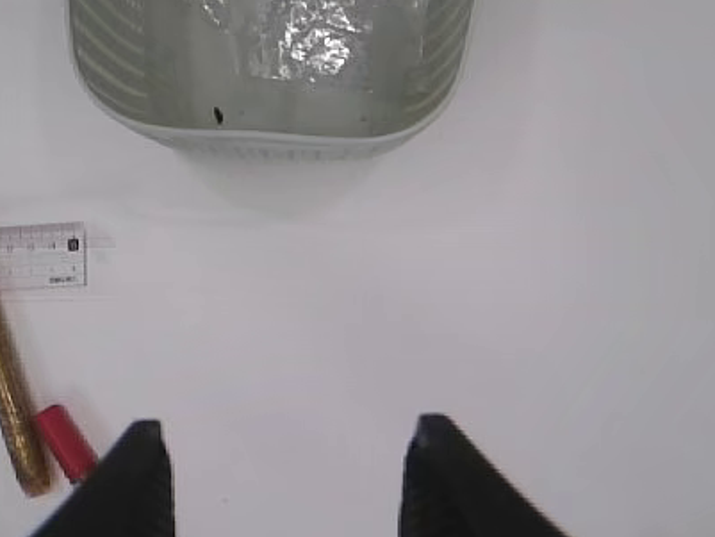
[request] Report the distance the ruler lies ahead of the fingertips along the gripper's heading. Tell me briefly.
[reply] 27.9 cm from the fingertips.
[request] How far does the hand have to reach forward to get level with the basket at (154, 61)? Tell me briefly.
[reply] Still 31.8 cm.
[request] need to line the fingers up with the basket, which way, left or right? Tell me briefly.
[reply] Looks like left.
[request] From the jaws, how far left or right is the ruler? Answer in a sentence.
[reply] My estimate is 10.6 cm left.
